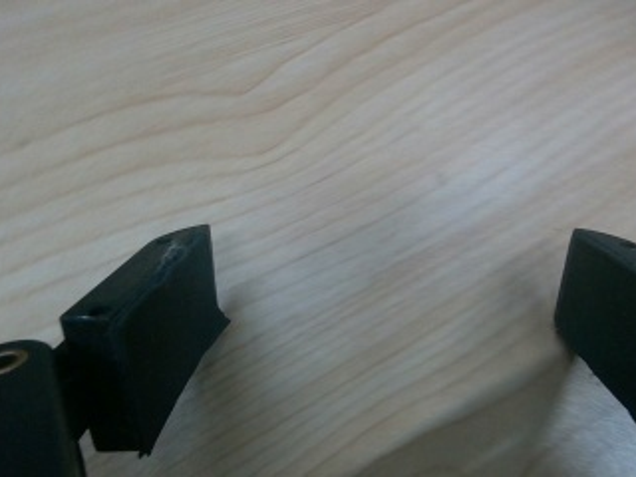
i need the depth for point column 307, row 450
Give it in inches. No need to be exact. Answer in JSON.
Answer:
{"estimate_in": 4}
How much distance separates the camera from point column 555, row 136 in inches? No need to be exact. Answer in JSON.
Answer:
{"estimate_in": 5}
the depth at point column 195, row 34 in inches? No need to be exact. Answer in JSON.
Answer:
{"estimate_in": 6}
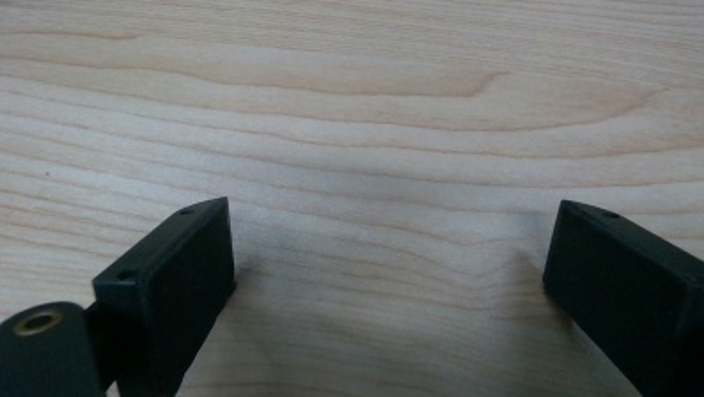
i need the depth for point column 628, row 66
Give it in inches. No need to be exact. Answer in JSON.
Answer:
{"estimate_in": 5}
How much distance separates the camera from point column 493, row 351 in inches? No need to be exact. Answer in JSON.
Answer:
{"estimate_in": 4}
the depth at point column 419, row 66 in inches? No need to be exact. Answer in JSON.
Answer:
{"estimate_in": 5}
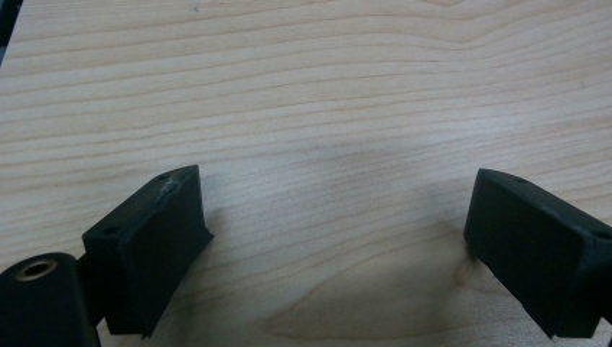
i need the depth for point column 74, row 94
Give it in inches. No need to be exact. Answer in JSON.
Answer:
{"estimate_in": 5}
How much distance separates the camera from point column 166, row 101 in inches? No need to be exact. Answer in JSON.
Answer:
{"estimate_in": 5}
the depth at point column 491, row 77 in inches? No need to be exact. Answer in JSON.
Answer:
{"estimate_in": 5}
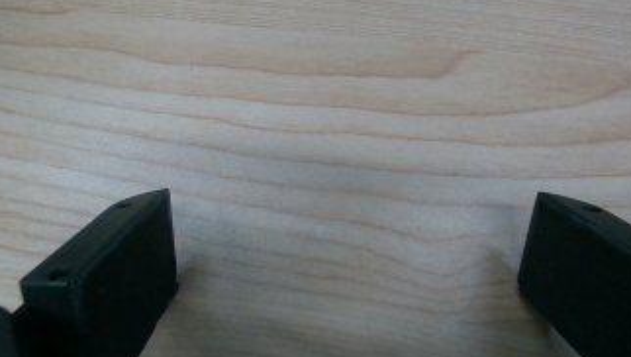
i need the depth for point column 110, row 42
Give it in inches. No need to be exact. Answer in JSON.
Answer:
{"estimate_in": 5}
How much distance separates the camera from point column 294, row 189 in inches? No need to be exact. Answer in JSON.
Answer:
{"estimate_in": 4}
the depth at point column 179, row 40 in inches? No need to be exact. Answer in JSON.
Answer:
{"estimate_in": 5}
